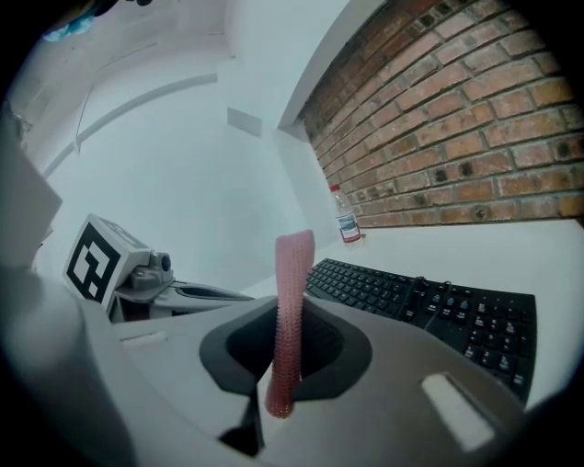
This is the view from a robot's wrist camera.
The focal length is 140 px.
[request] If I'm looking through this camera, how far away is the point at 188,200?
1: 107.3 in
2: 24.0 in
3: 50.7 in
[reply] 2
[request] how far between the point at 188,200 and the point at 265,197
1: 16.2 in
2: 34.5 in
3: 50.3 in
4: 23.6 in
[reply] 1
[request] how much farther is the point at 265,197 compared to the point at 320,275
1: 7.3 in
2: 15.4 in
[reply] 2
[request] Note to self: check how much farther the point at 227,283 is from the camera than the point at 366,142.
1: 9.5 in
2: 4.4 in
[reply] 1
[request] I'd like to know how much farther the point at 275,182 is than the point at 349,104 from where the camera is.
1: 28.3 in
2: 15.5 in
3: 4.7 in
4: 8.5 in
[reply] 2
